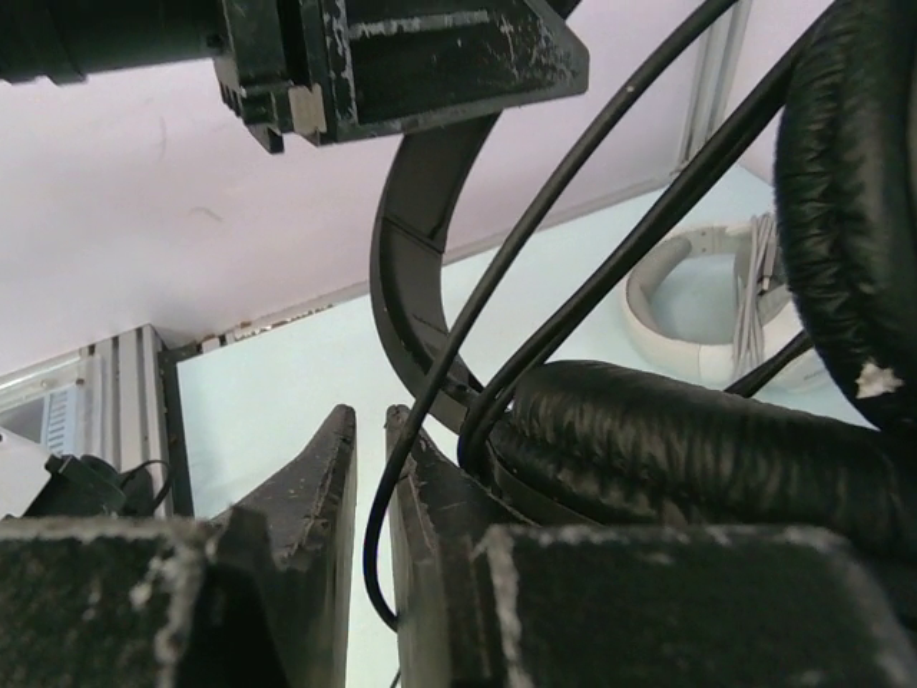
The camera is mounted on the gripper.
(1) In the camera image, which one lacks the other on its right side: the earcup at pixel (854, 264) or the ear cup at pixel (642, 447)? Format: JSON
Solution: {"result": "the earcup"}
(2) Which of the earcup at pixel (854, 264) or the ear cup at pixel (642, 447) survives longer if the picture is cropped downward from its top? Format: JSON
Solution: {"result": "the ear cup"}
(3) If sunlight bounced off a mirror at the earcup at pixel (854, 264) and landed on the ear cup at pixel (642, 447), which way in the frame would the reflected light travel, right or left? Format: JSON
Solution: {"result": "left"}
